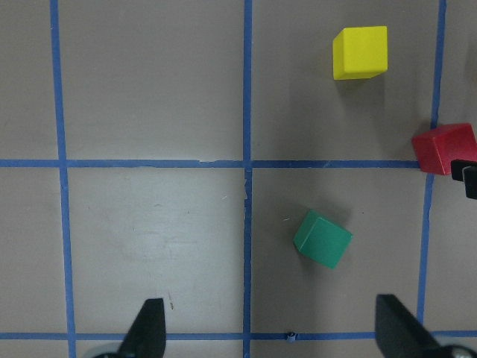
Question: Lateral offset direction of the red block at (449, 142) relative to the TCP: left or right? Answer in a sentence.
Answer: To center on the red block at (449, 142), the arm must translate right.

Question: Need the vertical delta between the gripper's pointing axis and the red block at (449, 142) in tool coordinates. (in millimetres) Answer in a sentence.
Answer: In the gripper frame, the vertical correction needed to align with the red block at (449, 142) is 74 mm up.

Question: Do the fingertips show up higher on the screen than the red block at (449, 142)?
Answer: No.

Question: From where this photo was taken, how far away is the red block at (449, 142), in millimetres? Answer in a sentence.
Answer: The range from the camera to the red block at (449, 142) is 400 mm.

